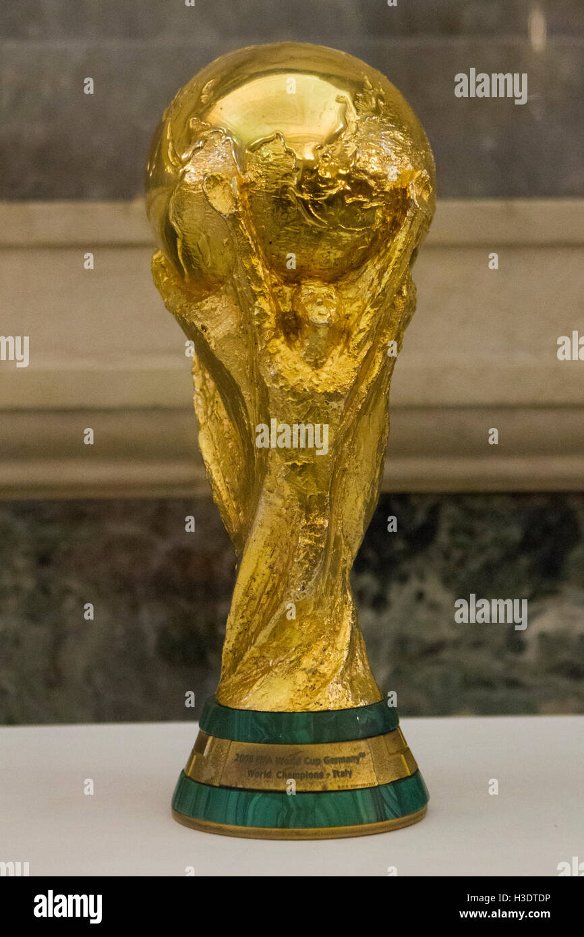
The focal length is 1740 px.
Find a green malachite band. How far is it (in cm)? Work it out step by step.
Location: (300, 805)
Edges: (172, 807), (425, 803)
Size in pixels = sqrt((425 - 172)^2 + (807 - 803)^2) = 253 px
True size: about 11.6 cm
Depth = focal length * true size / size in pixels = 1740 * 11.6 / 253 = 79.8 cm
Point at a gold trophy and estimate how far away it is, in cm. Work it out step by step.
Location: (293, 413)
Edges: (287, 42), (298, 835)
Size in pixels = sqrt((298 - 287)^2 + (835 - 42)^2) = 793 px
True size: about 37.0 cm
Depth = focal length * true size / size in pixels = 1740 * 37.0 / 793 = 81.2 cm
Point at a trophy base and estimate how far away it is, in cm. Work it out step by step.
Location: (300, 775)
Edges: (180, 777), (420, 775)
Size in pixels = sqrt((420 - 180)^2 + (777 - 775)^2) = 240 px
True size: about 11.1 cm
Depth = focal length * true size / size in pixels = 1740 * 11.1 / 240 = 80.5 cm
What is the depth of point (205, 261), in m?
0.816
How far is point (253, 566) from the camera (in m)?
0.835
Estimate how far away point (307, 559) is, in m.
0.820
